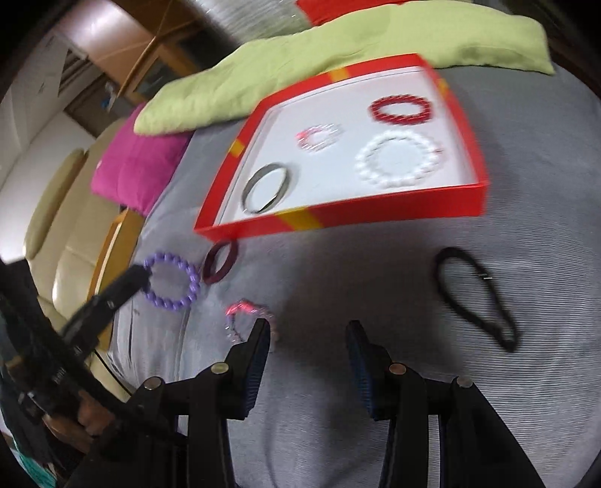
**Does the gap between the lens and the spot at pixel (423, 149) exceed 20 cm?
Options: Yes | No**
No

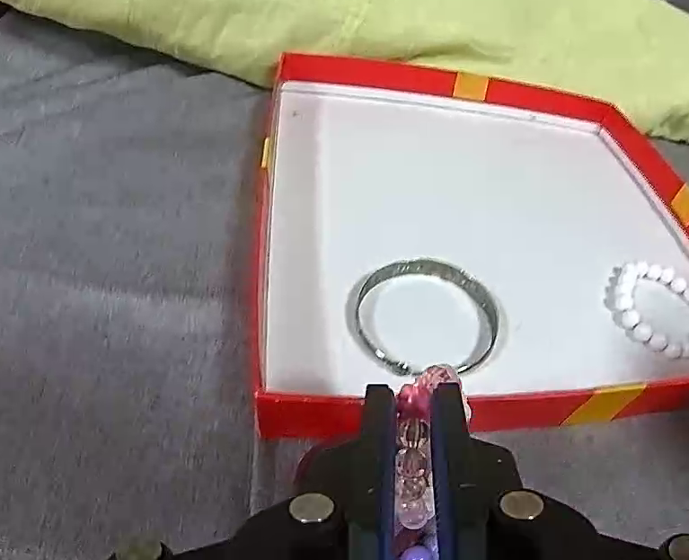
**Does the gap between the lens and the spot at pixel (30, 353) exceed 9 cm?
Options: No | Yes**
Yes

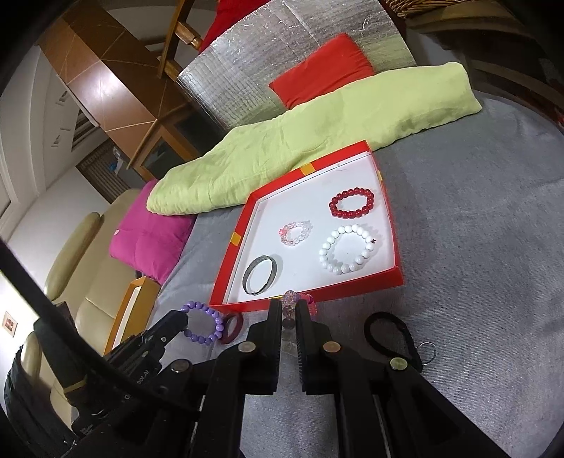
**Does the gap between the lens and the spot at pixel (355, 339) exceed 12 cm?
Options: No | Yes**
Yes

